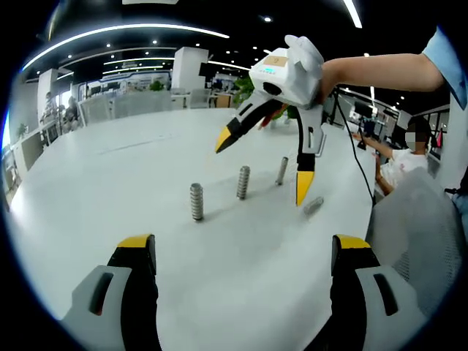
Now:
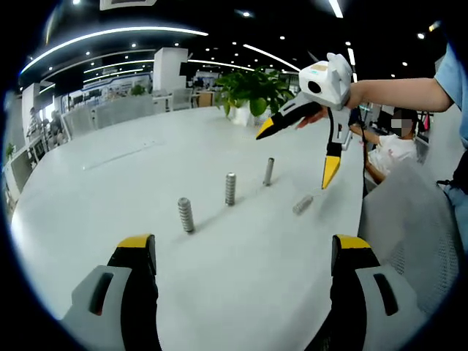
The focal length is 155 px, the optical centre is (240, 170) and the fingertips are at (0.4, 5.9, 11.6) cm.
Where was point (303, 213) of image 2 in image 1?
[312, 214]
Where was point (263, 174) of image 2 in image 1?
[276, 172]
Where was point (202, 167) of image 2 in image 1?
[216, 161]
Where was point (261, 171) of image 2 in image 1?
[274, 169]
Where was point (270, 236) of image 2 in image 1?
[278, 232]
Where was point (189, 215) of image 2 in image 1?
[200, 202]
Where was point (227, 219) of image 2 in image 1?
[237, 212]
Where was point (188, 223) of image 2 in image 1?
[198, 210]
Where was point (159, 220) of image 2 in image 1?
[166, 209]
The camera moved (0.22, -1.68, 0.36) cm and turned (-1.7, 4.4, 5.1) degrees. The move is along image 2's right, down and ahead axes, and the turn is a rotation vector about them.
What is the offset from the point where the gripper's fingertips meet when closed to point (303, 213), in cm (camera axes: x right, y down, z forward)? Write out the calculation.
Match in image 1: (312, 214)
Lens distortion: noticeable, but triangulation still works here
With the camera's turn undone = (312, 214) rotated by (1.7, -4.4, -5.1) degrees = (301, 202)
Shift in y = 202 − 213 = -11 px
Pixels from centre = 202 − 170 = 32 px
Depth = (focal length × move down − pixels from centre × move ahead) / shift = (155 × (-1.68) − 32 × 0.36) / (-11) = (-260.4 − 11.52) / (-11) = -271.92 / (-11) = 24.7 cm
Right of the camera ≈ 10.9 cm
Down from the camera ≈ 7.5 cm
From the fingertips = (right, down, depth) − fingertips = (10.9, 7.5, 24.7) − (0.4, 5.9, 11.6) = (10.5, 1.6, 13.1) cm
If I closed now, would that point be between the fingertips? no
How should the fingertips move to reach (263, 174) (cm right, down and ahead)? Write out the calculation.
Match in image 1: (276, 172)
Lens distortion: small
With the camera's turn undone = (276, 172) rotated by (1.7, -4.4, -5.1) degrees = (264, 165)
Shift in y = 165 − 174 = -9 px, too small to triangulate
Estimated depth ≈ 34.4 cm
Right of the camera = (x − centre x) × depth / focal length = (263 − 240) × 34.4 / 155 = 5.1 cm
Down from the camera = (y − centre y) × depth / focal length = (174 − 170) × 34.4 / 155 = 0.9 cm
From the fingertips = (right, down, depth) − fingertips = (5.1, 0.9, 34.4) − (0.4, 5.9, 11.6) = (4.7, -5.0, 22.8) cm
If I closed now, would that point be between the fingertips? no
